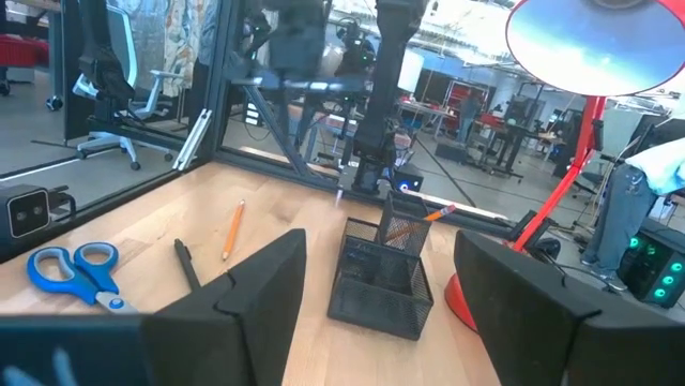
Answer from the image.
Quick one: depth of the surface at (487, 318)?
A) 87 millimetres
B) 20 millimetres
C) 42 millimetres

A

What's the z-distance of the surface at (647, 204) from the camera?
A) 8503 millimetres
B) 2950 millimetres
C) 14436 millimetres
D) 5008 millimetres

B

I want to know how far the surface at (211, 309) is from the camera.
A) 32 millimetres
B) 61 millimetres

B

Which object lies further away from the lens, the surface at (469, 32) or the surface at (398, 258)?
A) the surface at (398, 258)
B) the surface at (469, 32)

B

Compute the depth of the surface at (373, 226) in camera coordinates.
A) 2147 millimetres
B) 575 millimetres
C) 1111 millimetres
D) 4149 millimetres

B

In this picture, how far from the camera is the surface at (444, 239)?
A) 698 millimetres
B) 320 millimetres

A

